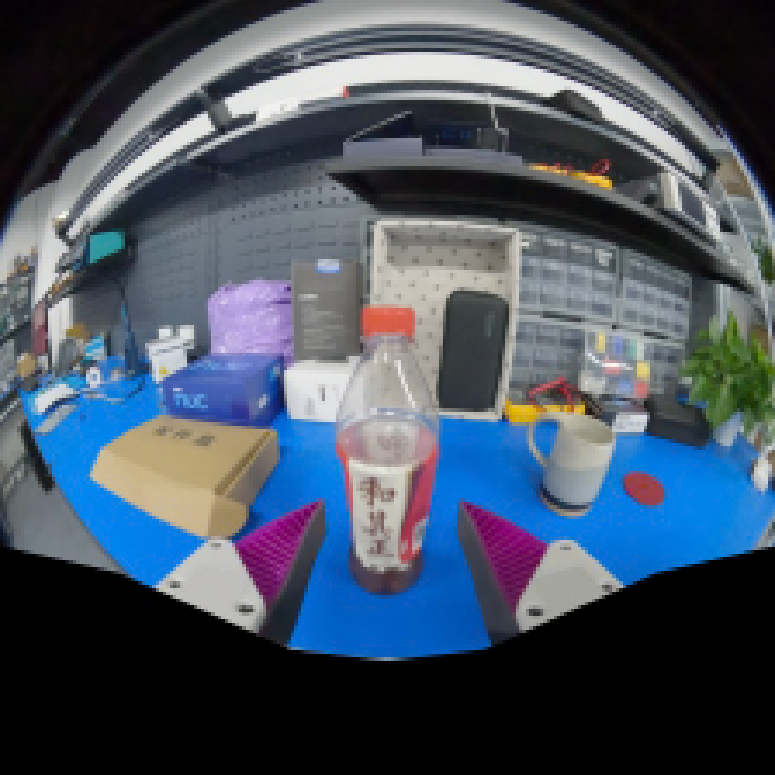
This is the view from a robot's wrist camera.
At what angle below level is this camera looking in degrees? 20 deg
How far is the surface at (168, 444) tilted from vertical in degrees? 89 deg
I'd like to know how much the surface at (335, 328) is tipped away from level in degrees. 88 deg
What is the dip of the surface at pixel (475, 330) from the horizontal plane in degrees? 87 deg
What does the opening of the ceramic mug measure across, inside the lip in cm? 6.7 centimetres
